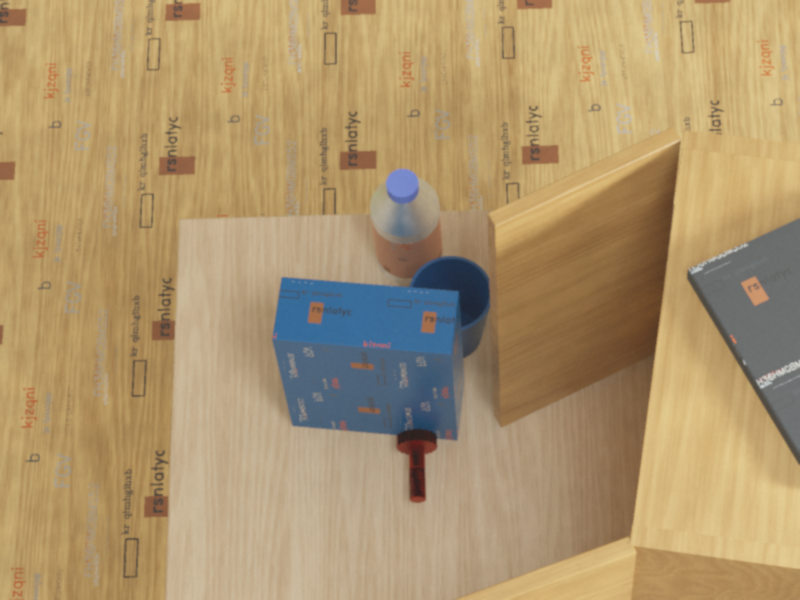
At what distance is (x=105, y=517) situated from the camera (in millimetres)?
2988

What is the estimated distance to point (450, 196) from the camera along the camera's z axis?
10.378 ft

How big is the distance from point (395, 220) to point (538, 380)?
0.201 metres

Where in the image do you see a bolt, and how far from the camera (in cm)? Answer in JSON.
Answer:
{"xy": [416, 452], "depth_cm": 220.9}

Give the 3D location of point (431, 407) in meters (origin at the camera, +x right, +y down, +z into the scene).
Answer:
(0.029, 0.099, 2.175)

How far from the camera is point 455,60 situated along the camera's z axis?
3255mm

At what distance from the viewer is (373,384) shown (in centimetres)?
214.2

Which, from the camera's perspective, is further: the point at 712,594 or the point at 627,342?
the point at 627,342

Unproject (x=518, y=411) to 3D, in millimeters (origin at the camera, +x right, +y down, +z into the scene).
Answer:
(112, 105, 2227)

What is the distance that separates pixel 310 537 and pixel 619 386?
32.8 centimetres

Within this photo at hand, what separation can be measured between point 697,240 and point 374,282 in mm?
531

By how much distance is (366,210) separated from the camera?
316.0 cm

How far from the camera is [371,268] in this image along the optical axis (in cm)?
232.5

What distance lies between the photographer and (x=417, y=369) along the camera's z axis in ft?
6.892

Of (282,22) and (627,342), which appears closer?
(627,342)

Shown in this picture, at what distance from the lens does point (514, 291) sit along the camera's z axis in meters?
1.992

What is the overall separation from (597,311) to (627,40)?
1208mm

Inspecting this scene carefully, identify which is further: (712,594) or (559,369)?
(559,369)
